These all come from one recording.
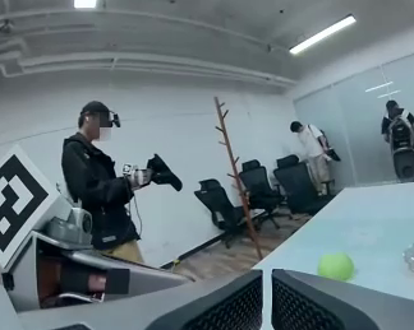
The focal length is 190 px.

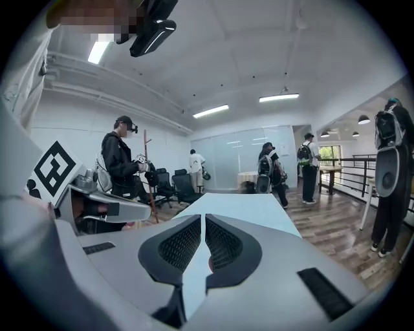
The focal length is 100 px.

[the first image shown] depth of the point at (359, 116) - 2.88 m.
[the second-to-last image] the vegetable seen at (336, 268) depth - 0.37 m.
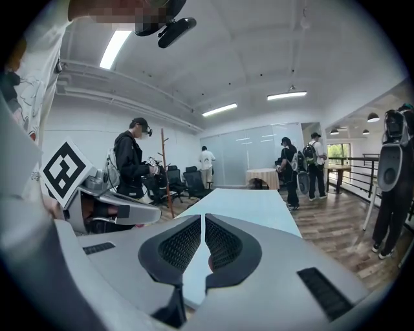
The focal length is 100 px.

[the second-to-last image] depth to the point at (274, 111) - 3.01 m.
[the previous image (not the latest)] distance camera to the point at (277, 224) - 0.44 m.
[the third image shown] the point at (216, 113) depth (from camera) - 4.12 m.
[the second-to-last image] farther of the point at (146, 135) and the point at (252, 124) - The point at (252, 124).
